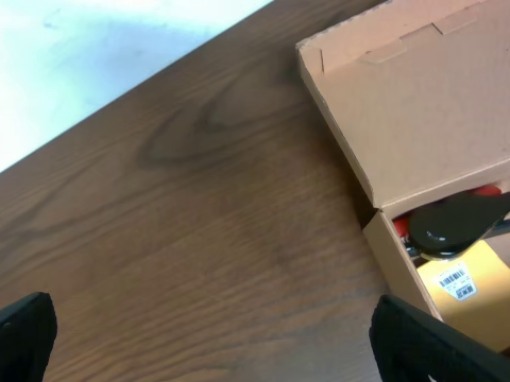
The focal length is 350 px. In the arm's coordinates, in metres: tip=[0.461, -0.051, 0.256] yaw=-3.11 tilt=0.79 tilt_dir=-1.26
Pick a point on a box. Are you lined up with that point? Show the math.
Box: pixel (425, 72)
Spot straight below the gripper: (281, 302)
Error right in the image: about 0.128 m
Error up in the image: about 0.173 m
Image right, in the arm's axes = (cos(yaw), sin(yaw)) = (cos(-3.11), sin(-3.11)) = (-1.000, -0.032)
Image up, in the arm's axes = (-sin(yaw), cos(yaw)) = (0.032, -1.000)
Move = error right * image right + error up * image up = 0.128 * (-1.000, -0.032) + 0.173 * (0.032, -1.000) = (-0.122, -0.177) m
Target = tip + move = (0.461, -0.051) + (-0.122, -0.177) = (0.339, -0.228) m
Length of the move = sqrt((-0.122)^2 + (-0.177)^2) = 0.215 m
Lined up (within 0.02 m)? 0.215 >= 0.02, so no
